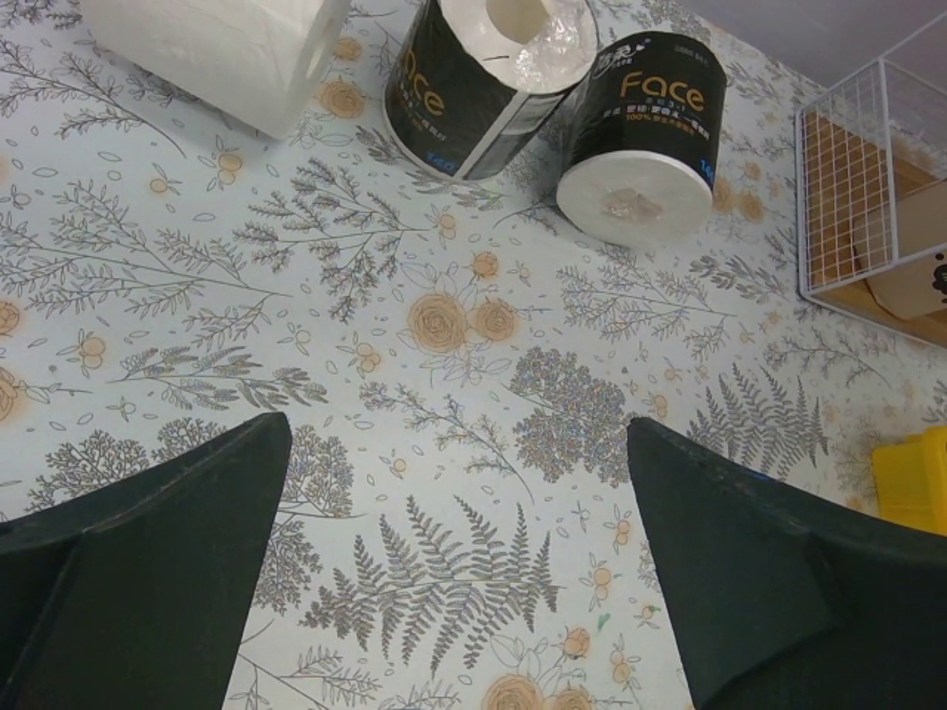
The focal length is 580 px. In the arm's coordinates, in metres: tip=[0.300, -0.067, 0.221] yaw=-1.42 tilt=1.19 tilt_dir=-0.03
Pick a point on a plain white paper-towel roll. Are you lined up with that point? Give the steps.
Plain white paper-towel roll: pixel (247, 55)
Spot straight below the gripper: (316, 479)
Offset right in the image ≈ -0.062 m
Offset up in the image ≈ 0.190 m
Image right, in the arm's axes = (cos(yaw), sin(yaw)) = (cos(-1.42), sin(-1.42)) = (0.150, -0.989)
Image up, in the arm's axes = (-sin(yaw), cos(yaw)) = (0.989, 0.150)
Move = offset right · image right + offset up · image up = -0.062 · (0.150, -0.989) + 0.190 · (0.989, 0.150) = (0.179, 0.090) m
New position = tip + move = (0.300, -0.067) + (0.179, 0.090) = (0.479, 0.023) m
Distance to move = √(0.179² + 0.090²) = 0.200 m
Lined up (within 0.02 m)? 0.200 ≥ 0.02, so no
